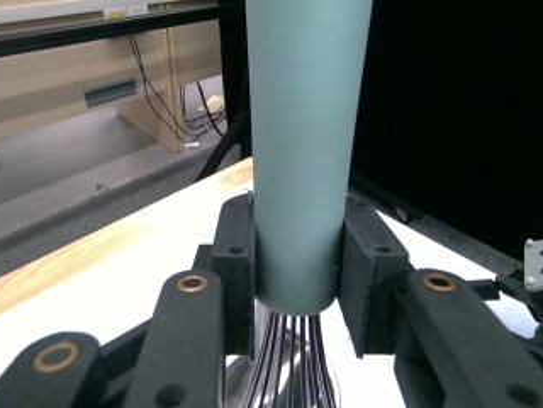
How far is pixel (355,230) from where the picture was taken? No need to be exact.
9 cm.
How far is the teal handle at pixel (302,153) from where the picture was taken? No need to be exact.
8 cm.
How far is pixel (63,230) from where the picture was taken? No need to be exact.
132 cm.
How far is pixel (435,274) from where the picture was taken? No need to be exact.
7 cm.
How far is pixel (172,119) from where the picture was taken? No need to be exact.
166 cm.
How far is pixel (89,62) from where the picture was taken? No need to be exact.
129 cm.
